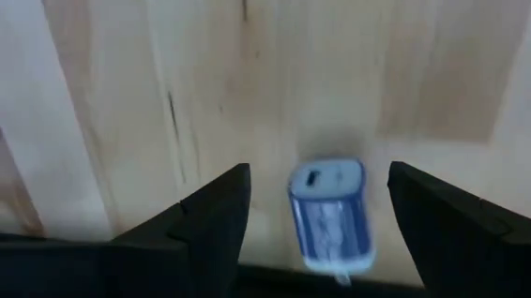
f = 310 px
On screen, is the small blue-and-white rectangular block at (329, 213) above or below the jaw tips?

below

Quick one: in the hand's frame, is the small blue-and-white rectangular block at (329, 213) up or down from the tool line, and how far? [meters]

down by 0.023m

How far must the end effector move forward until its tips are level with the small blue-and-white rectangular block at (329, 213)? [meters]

0.012m

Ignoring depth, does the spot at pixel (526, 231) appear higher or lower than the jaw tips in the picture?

lower

